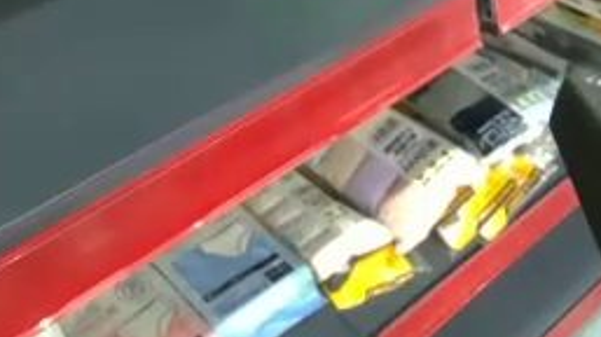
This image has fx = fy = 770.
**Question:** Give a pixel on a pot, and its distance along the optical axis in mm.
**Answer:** not in the image

**Question:** What is the true 3D distance from the spot at x=291, y=218 to the spot at x=450, y=134?
**Answer:** 203 mm

**Question:** Please tell me the depth of the spot at x=188, y=186 as seen from the camera.
**Answer:** 371 mm

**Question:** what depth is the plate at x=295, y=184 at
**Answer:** not in the image

**Question:** Find a shelf and give the pixel.
**Answer:** x=139, y=50

